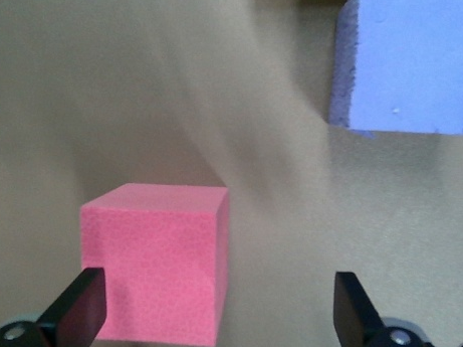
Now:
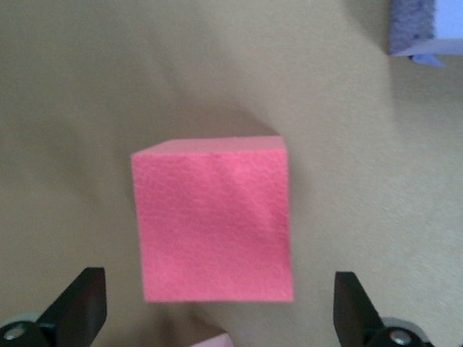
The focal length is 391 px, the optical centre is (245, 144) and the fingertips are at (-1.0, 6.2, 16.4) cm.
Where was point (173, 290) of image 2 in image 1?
[108, 330]
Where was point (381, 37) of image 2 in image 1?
[322, 107]
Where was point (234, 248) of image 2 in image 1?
[165, 297]
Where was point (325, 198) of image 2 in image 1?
[264, 247]
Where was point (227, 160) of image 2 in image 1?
[164, 218]
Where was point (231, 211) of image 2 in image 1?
[165, 263]
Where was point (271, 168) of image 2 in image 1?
[202, 228]
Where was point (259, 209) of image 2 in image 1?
[189, 264]
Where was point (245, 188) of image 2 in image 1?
[178, 244]
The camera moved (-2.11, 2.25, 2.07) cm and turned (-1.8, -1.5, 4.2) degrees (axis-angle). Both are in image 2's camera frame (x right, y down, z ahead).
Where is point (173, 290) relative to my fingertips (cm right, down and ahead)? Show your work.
In image 1: (108, 330)
Lens distortion: small
Corrected for the turn = (108, 330) rotated by (1.8, 1.5, -4.2) degrees = (134, 323)
Shift in x = 134 − 173 = -39 px
Pixels from centre = 134 − 245 = -111 px
Depth = (focal length × move right − pixels from centre × move ahead) / shift = (391 × (-2.11) − (-111) × 2.07) / (-39) = (-825.01 − (-229.77)) / (-39) = -595.24 / (-39) = 15.3 cm
Right of the camera = (x − centre x) × depth / focal length = (173 − 245) × 15.3 / 391 = -2.8 cm
Down from the camera = (y − centre y) × depth / focal length = (290 − 144) × 15.3 / 391 = 5.7 cm
From the fingertips = (right, down, depth) − fingertips = (-2.8, 5.7, 15.3) − (-1.0, 6.2, 16.4) = (-1.8, -0.5, -1.1) cm
Between the fingers? yes
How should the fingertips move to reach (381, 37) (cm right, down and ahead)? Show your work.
In image 1: (322, 107)
Lens distortion: small
Corrected for the turn = (322, 107) rotated by (1.8, 1.5, -4.2) degrees = (330, 88)
Shift in x = 330 − 381 = -51 px
Pixels from centre = 330 − 245 = 85 px
Depth = (focal length × move right − pixels from centre × move ahead) / shift = (391 × (-2.11) − 85 × 2.07) / (-51) = (-825.01 − 175.95) / (-51) = -1000.96 / (-51) = 19.6 cm
Right of the camera = (x − centre x) × depth / focal length = (381 − 245) × 19.6 / 391 = 6.8 cm
Down from the camera = (y − centre y) × depth / focal length = (37 − 144) × 19.6 / 391 = -5.4 cm
From the fingertips = (right, down, depth) − fingertips = (6.8, -5.4, 19.6) − (-1.0, 6.2, 16.4) = (7.8, -11.6, 3.2) cm
Between the fingers? no
